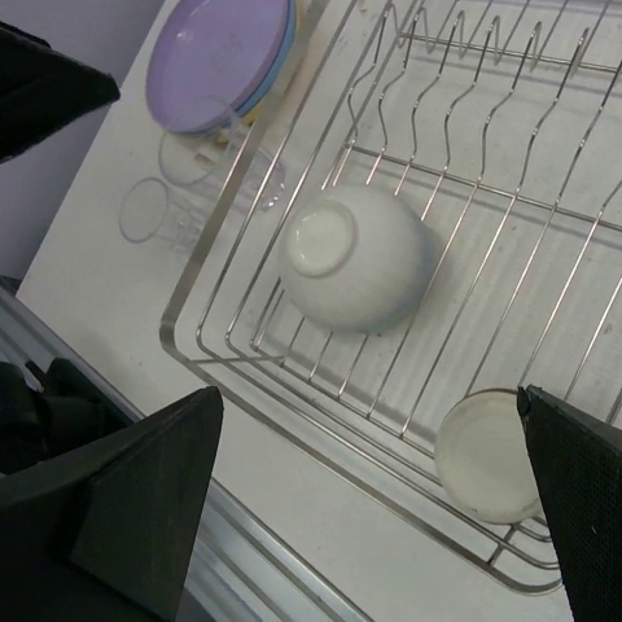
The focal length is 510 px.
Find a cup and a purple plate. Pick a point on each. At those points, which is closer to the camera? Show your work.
Cup: pixel (491, 456), depth ≈ 25.4 cm
Purple plate: pixel (219, 58), depth ≈ 53.5 cm
Compare the depths: 25.4 < 53.5
Closer to the camera: cup
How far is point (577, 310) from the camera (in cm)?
35.7
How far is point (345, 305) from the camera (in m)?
0.356
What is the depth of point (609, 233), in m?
0.358
